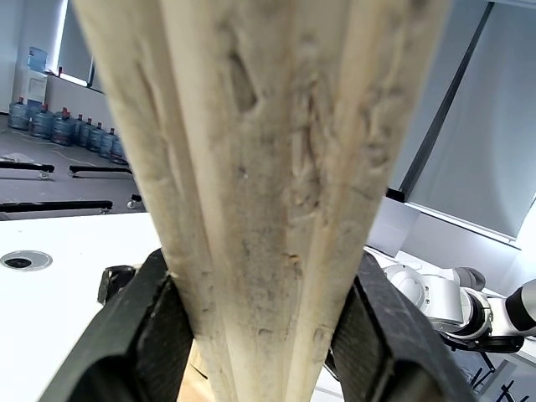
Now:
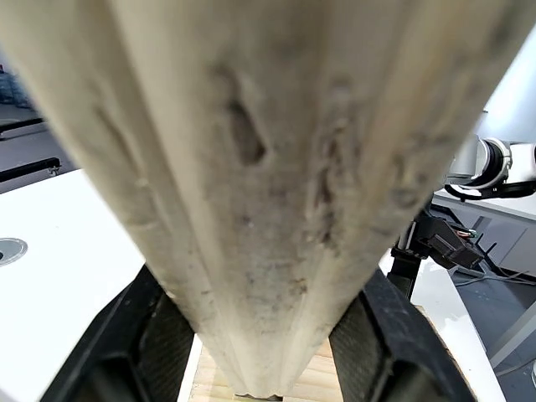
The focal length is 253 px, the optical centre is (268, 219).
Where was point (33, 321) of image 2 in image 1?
[27, 320]
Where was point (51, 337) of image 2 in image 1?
[35, 338]
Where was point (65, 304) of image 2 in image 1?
[58, 315]
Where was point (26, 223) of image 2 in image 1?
[60, 244]
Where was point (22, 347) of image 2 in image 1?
[9, 338]
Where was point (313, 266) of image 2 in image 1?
moved
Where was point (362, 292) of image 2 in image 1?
on the gripper
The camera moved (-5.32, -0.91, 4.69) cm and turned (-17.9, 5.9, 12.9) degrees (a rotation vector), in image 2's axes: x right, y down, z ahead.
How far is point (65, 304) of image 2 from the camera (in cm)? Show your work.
In image 1: (58, 315)
Lens distortion: small
Without the rotation = (58, 315) rotated by (17.9, -5.9, -12.9) degrees = (52, 283)
Parallax in y = 283 − 304 = -21 px
Pixels from centre = 283 − 219 = 64 px
Depth = (focal length × move down − pixels from centre × move ahead) / parallax = (253 × (-0.91) − 64 × 4.69) / (-21) = (-230.23 − 300.16) / (-21) = -530.39 / (-21) = 25.3 cm
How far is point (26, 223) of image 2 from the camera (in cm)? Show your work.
In image 1: (60, 244)
Lens distortion: small
Without the rotation = (60, 244) rotated by (17.9, -5.9, -12.9) degrees = (18, 217)
Parallax in x = 18 − 26 = -8 px, too small to triangulate
Depth by eye ≈ 33.8 cm
